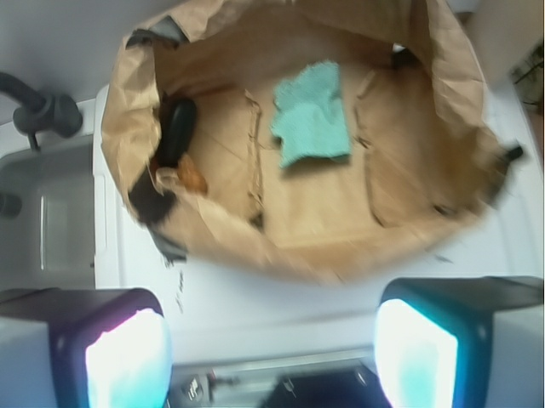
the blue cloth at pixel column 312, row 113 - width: 6.8 centimeters.
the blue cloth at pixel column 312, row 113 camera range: 25.8 centimeters.
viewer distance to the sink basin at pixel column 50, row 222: 29.6 centimeters.
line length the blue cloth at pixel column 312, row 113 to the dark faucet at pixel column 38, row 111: 27.5 centimeters.
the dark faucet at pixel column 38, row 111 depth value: 26.9 centimeters.
